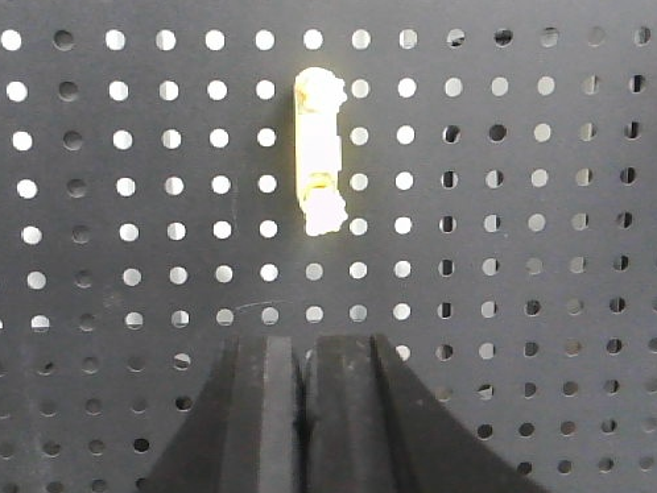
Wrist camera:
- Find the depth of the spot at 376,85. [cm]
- roughly 21.8 centimeters
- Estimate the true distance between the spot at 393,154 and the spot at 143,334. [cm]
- roughly 10.8 centimeters
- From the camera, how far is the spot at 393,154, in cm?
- roughly 22.4 centimeters
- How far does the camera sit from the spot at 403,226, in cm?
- roughly 23.1 centimeters
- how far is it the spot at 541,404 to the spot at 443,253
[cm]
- roughly 7.1 centimeters
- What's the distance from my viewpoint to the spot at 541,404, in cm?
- roughly 25.3 centimeters
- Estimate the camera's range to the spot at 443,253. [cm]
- roughly 23.5 centimeters
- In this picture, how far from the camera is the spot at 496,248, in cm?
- roughly 23.6 centimeters
